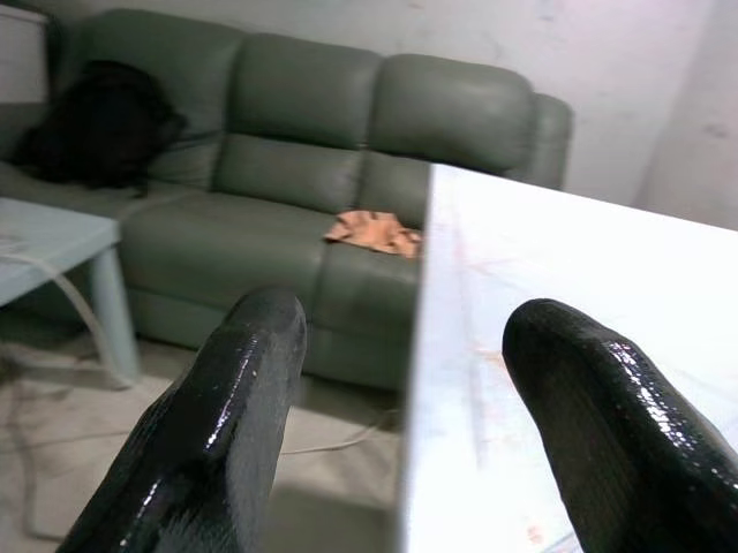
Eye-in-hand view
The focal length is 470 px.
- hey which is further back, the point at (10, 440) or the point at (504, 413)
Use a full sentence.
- In this photo, of the point at (10, 440) and the point at (504, 413), the more distant one is the point at (10, 440).
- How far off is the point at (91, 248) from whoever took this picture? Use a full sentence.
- From the viewpoint of this photo, the point at (91, 248) is 96.9 centimetres away.
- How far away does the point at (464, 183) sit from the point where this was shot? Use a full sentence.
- As far as I can tell, the point at (464, 183) is 74.5 centimetres from the camera.
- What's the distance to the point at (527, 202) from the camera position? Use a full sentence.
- Measured from the camera, the point at (527, 202) is 72.7 centimetres away.
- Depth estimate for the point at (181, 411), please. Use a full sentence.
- The camera sees the point at (181, 411) at a depth of 6.2 centimetres.
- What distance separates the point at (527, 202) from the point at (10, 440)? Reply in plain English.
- Straight-line distance, the point at (527, 202) to the point at (10, 440): 114.0 centimetres.
